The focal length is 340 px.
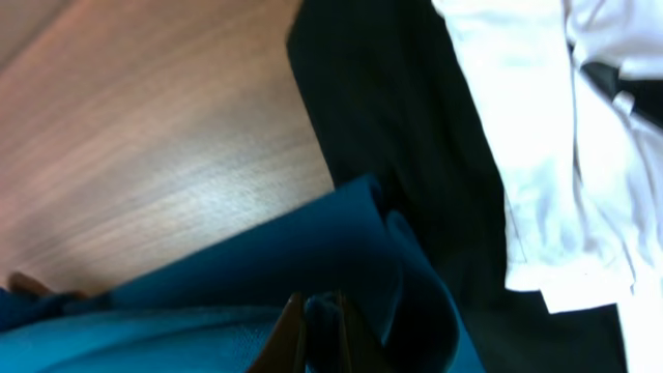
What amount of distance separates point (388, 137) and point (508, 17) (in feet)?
0.327

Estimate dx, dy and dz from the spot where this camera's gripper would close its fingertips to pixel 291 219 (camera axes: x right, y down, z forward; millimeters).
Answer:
(-30, -8, 180)

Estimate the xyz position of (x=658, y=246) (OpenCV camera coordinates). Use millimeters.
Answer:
(184, 34, 186)

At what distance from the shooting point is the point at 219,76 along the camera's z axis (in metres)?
0.299

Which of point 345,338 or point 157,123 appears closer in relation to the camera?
point 345,338

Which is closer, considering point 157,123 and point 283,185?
point 283,185

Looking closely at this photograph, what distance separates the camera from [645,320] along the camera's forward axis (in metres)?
0.197

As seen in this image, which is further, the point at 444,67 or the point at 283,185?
the point at 283,185

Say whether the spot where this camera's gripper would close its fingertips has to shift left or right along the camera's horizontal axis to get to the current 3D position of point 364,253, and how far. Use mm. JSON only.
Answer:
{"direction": "right", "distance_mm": 26}

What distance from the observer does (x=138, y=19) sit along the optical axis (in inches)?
12.80

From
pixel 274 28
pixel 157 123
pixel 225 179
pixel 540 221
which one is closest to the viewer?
pixel 540 221

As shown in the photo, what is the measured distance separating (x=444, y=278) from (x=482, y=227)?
4.3 centimetres

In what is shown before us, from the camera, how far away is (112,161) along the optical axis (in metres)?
0.366

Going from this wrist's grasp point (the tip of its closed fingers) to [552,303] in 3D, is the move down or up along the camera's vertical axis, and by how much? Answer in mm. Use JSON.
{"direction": "down", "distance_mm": 40}

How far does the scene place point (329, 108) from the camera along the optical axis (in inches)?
10.11

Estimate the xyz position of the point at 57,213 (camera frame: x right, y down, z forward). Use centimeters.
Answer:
(-34.0, 3.5, 41.7)

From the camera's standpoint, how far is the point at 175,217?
0.342m

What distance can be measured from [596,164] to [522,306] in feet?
0.328

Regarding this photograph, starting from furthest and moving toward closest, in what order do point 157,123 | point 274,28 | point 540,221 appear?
point 157,123, point 274,28, point 540,221

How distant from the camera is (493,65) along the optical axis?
0.203m

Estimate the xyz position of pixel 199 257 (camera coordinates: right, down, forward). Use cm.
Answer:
(-12.6, 7.0, 32.8)

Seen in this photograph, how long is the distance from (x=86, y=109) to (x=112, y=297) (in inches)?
8.50

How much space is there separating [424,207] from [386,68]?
0.328ft

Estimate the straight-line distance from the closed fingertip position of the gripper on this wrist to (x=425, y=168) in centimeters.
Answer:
15.7

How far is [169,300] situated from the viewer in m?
0.336

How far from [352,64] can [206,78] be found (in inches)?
5.59

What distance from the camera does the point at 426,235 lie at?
23.1cm
